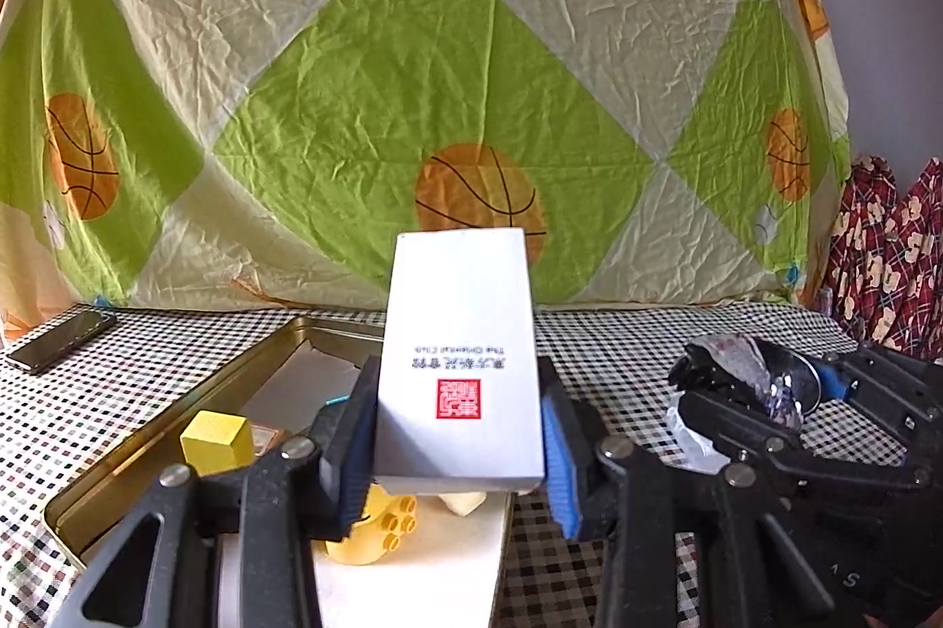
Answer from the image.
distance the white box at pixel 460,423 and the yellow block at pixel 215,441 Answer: It comes to 13.1 cm.
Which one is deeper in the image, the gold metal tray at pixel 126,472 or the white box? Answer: The farther one is the gold metal tray.
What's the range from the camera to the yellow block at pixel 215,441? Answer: About 15.4 cm from the camera.
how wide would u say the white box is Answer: Best guess: 3.9 cm.
